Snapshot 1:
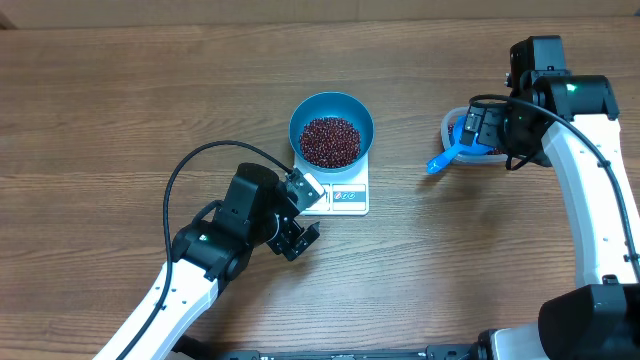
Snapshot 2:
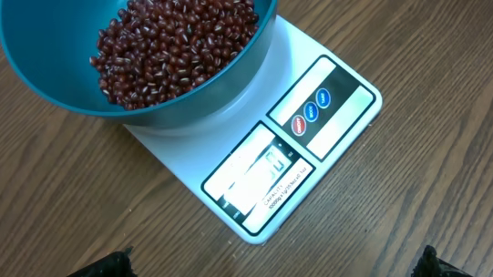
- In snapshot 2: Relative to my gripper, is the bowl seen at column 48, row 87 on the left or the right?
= left
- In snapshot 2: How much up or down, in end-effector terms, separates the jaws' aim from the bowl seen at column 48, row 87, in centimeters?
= up: 3.9
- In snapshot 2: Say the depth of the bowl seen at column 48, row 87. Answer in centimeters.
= 16.5
